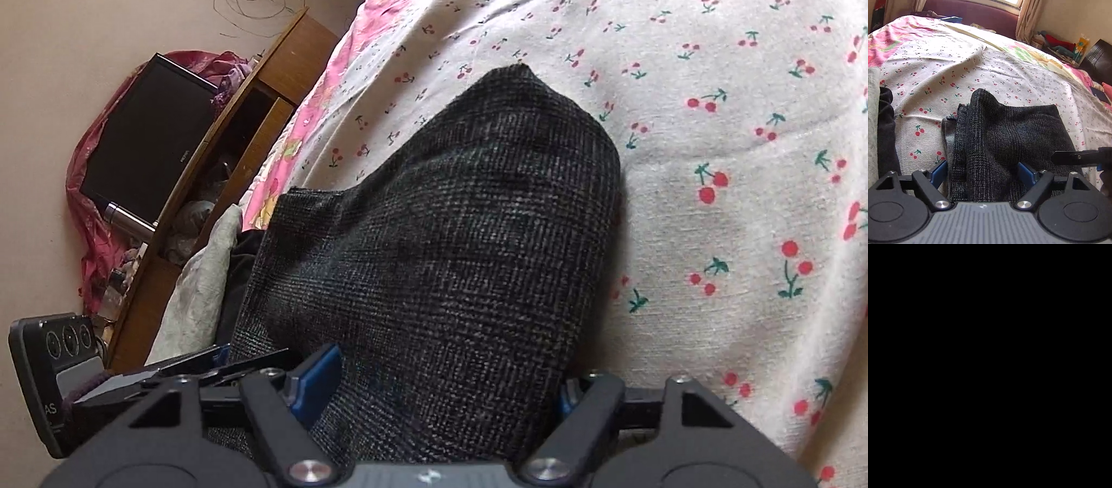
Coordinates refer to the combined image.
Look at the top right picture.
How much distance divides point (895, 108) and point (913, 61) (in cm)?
15.9

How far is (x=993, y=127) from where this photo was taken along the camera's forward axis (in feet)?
0.584

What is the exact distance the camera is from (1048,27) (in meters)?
1.795

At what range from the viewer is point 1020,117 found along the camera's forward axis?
213mm

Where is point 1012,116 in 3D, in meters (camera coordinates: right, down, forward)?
(0.033, -0.009, 0.207)

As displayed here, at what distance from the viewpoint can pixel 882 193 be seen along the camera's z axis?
51 mm

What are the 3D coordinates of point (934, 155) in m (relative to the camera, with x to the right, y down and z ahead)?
(-0.066, 0.040, 0.154)

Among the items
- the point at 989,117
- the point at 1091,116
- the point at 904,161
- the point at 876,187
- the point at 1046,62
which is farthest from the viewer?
the point at 1046,62

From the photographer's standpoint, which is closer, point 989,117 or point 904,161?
point 904,161

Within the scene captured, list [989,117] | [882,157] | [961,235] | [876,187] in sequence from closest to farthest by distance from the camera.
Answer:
[961,235], [876,187], [882,157], [989,117]

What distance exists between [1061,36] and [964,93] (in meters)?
2.367

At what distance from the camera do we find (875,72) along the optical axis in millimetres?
128

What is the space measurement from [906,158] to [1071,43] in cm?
229.6

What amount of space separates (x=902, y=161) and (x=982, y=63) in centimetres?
35.7

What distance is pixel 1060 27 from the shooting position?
68.23 inches

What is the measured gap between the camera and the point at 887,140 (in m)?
0.115

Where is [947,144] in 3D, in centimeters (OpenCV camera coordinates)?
(-4.6, 2.5, 14.7)

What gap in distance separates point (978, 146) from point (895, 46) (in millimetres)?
453

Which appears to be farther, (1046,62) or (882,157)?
(1046,62)

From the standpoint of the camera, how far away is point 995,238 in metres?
0.035

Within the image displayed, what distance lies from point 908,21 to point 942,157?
1016mm

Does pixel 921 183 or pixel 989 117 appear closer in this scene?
pixel 921 183

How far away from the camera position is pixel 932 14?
124.9 centimetres
